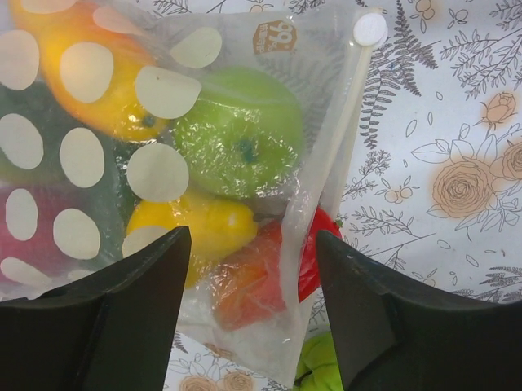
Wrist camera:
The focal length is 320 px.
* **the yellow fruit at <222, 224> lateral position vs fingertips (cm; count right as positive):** -1.6
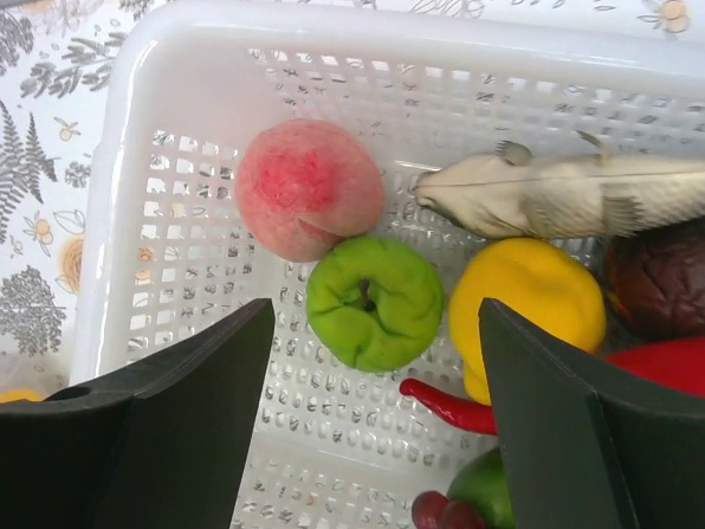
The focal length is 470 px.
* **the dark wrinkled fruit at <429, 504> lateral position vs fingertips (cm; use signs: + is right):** 2.7
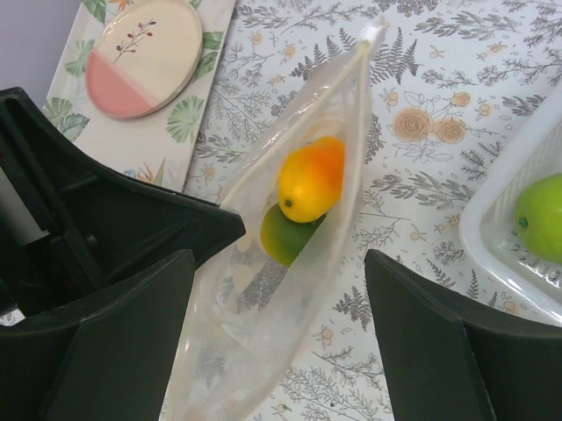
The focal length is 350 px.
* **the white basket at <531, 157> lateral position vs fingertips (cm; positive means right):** 19.2
